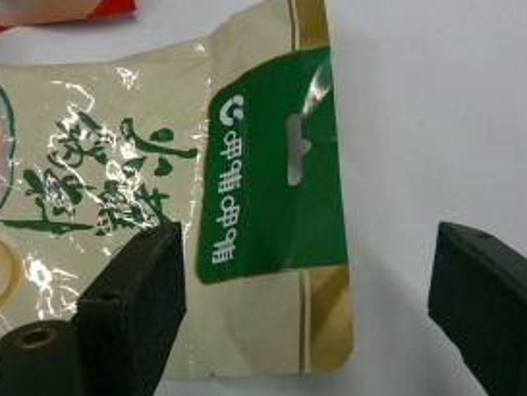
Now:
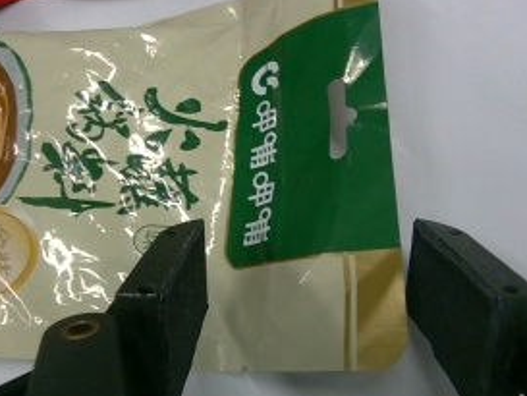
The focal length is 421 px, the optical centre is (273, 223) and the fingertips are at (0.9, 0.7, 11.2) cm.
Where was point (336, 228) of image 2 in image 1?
[293, 247]
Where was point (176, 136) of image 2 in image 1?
[150, 163]
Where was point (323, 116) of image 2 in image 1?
[282, 146]
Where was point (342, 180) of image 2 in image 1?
[298, 204]
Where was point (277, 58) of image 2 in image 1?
[242, 93]
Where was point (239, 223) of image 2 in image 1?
[208, 243]
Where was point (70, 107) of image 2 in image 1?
[51, 136]
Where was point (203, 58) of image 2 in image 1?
[175, 91]
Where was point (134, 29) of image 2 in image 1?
[111, 64]
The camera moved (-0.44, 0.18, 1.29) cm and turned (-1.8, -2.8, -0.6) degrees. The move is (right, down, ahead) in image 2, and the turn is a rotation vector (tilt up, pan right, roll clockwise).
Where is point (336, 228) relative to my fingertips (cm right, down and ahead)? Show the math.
Same point in image 1: (293, 247)
Lens distortion: small
Corrected for the turn = (293, 247) rotated by (1.8, 2.8, 0.6) degrees = (313, 234)
Disparity in x = 313 - 336 = -23 px
Pixels from centre = 313 - 273 = 40 px
Depth = (focal length * move right - pixels from centre * move ahead) / disparity = (421 * (-0.44) - 40 * 1.29) / (-23) = (-185.24 - 51.6) / (-23) = -236.84 / (-23) = 10.3 cm
Right of the camera = (x - centre x) * depth / focal length = (336 - 273) * 10.3 / 421 = 1.5 cm
Down from the camera = (y - centre y) * depth / focal length = (228 - 223) * 10.3 / 421 = 0.1 cm
Offset = (right, down, depth) - fingertips = (1.5, 0.1, 10.3) - (0.9, 0.7, 11.2) = (0.6, -0.6, -0.9) cm
Is that point where the fingertips would close? yes
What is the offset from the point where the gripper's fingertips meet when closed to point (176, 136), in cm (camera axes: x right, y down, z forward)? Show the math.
Same point in image 1: (150, 163)
Lens distortion: small, but the shift is too small to rely on once the turn is undone
Depth by eye ≈ 13.2 cm
Right of the camera = (x - centre x) * depth / focal length = (176 - 273) * 13.2 / 421 = -3.0 cm
Down from the camera = (y - centre y) * depth / focal length = (136 - 223) * 13.2 / 421 = -2.7 cm
Offset = (right, down, depth) - fingertips = (-3.0, -2.7, 13.2) - (0.9, 0.7, 11.2) = (-3.9, -3.4, 2.0) cm
Is that point where the fingertips would close? no
